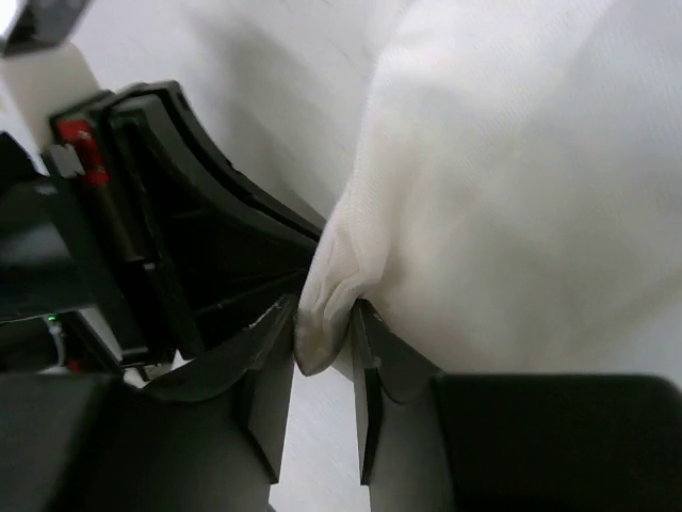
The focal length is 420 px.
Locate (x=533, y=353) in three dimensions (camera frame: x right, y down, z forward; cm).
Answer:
(7.1, 3.4, 15.3)

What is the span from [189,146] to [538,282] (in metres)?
0.14

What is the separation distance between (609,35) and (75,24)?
0.585 ft

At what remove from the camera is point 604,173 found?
0.13 metres

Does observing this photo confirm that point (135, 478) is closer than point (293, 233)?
Yes

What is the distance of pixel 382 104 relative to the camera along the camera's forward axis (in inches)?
6.05

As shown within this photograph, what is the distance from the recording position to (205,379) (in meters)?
0.08

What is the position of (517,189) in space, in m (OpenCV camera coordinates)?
(0.060, -0.025, 0.142)

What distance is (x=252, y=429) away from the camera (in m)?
0.08

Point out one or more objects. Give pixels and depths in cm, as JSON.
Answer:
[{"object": "clothing", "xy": [513, 161], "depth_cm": 14.0}]

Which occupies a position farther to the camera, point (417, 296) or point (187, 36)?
point (187, 36)

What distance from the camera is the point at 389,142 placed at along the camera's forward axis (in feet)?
0.50

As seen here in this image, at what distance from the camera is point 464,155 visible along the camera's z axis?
0.479 feet

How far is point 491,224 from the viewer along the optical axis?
0.486ft

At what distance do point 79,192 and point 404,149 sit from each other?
0.376 ft

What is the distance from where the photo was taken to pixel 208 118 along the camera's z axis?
0.24m

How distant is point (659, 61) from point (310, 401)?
0.749 feet

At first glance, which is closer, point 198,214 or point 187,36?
point 198,214
